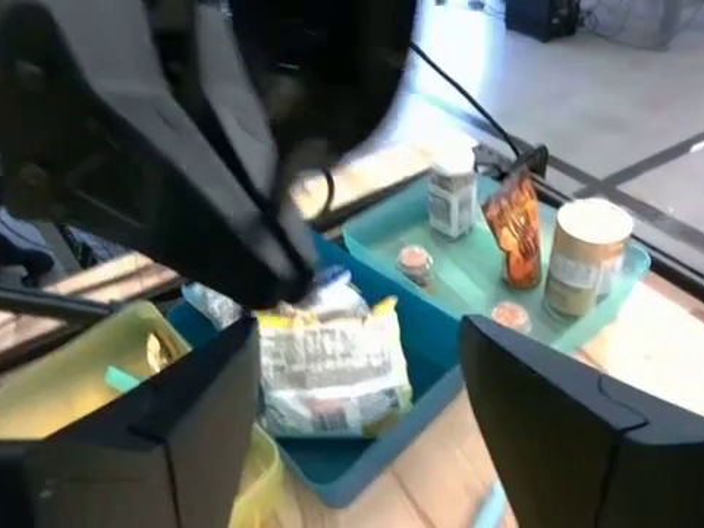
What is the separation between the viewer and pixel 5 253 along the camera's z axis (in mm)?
1544

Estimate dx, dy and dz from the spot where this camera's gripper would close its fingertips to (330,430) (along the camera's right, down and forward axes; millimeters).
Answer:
(-22, 122, 292)

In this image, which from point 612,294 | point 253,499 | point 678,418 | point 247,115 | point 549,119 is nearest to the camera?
point 678,418

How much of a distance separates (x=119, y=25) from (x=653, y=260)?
559 millimetres

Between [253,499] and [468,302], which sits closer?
[253,499]

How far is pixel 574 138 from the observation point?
89.02 inches

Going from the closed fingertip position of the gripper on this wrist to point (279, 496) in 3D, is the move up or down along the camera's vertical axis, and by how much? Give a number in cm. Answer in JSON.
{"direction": "down", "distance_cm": 16.2}

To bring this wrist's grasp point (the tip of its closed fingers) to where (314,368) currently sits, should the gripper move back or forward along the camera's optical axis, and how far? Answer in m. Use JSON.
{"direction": "forward", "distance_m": 0.278}

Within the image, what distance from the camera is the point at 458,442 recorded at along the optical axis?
0.411 meters

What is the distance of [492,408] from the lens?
0.100m

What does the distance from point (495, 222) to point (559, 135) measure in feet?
6.806

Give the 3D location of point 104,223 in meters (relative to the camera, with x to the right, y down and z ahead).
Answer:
(-0.059, -0.010, 0.110)

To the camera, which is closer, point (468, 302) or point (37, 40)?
point (37, 40)

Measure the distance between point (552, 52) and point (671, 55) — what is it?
2.053 feet

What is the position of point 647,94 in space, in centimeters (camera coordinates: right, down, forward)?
(148.9, -85.6, 247.1)

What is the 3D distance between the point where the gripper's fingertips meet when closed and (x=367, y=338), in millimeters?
286

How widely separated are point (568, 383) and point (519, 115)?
8.776ft

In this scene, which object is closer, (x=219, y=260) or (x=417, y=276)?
(x=219, y=260)

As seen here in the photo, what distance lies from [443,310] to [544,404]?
13.83 inches

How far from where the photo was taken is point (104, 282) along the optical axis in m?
0.615

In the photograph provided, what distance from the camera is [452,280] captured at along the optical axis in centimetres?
54.7

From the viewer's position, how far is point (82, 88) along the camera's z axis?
0.303 ft

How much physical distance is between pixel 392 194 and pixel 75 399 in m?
0.461

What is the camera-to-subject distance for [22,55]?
9.1 centimetres

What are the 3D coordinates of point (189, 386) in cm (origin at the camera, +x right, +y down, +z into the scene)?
(-2.5, 1.9, 7.1)

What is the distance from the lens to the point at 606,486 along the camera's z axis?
0.218ft

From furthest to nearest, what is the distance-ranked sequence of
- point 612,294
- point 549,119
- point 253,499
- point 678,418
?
1. point 549,119
2. point 612,294
3. point 253,499
4. point 678,418
